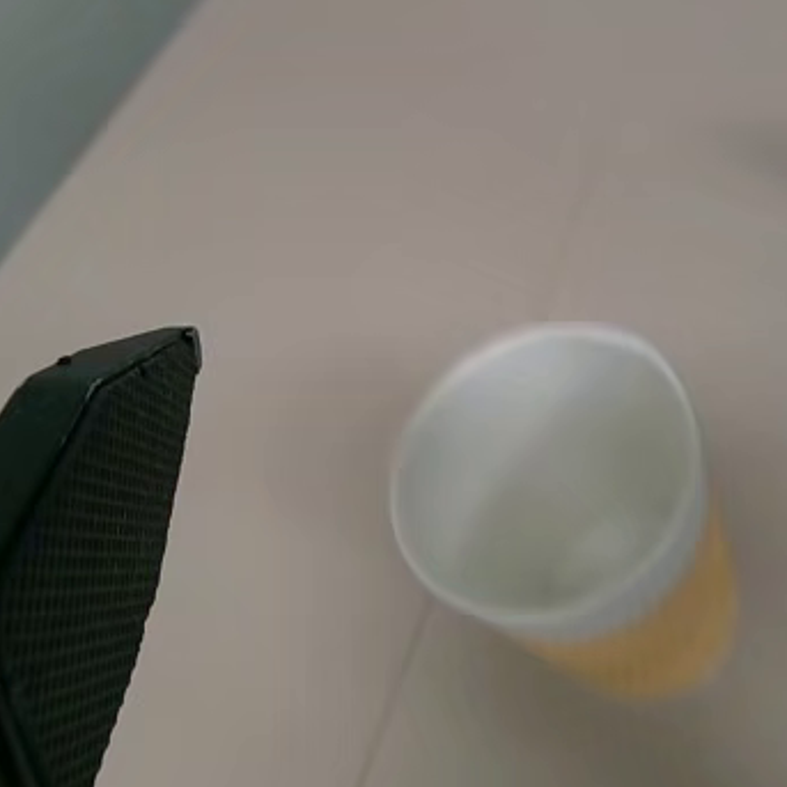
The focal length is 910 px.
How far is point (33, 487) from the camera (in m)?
0.064
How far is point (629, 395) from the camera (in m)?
0.209
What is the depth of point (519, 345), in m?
0.214
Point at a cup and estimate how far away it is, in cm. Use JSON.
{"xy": [551, 503], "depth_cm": 23.8}
